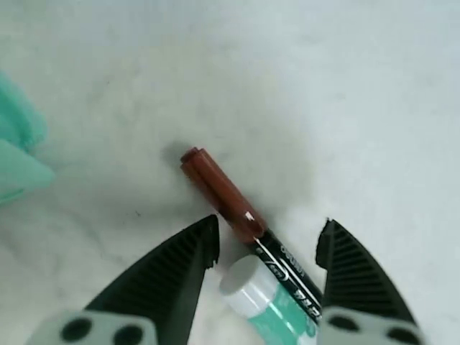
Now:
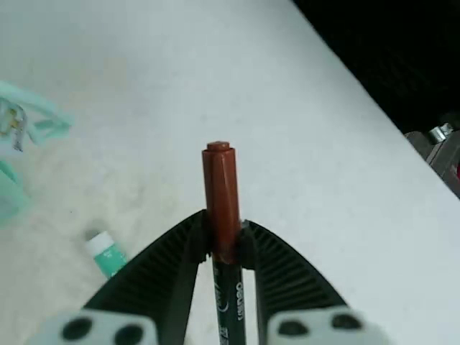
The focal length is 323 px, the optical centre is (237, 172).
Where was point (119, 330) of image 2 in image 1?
on the gripper
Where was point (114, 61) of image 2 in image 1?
out of view
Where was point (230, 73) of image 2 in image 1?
out of view
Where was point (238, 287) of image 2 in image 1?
moved
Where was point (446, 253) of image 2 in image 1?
out of view
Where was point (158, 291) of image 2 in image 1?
on the gripper
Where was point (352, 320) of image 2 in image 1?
on the gripper
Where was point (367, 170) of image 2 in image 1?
out of view
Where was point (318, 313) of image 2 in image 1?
on the gripper
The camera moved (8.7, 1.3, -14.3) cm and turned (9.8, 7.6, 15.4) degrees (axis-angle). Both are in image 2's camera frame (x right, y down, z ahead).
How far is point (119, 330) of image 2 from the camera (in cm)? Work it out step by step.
In image 1: it moves with the camera, so can't triangulate
Depth ~ 7.2 cm
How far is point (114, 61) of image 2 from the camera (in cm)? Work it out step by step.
In image 1: out of view, so can't triangulate
Depth ~ 29.2 cm
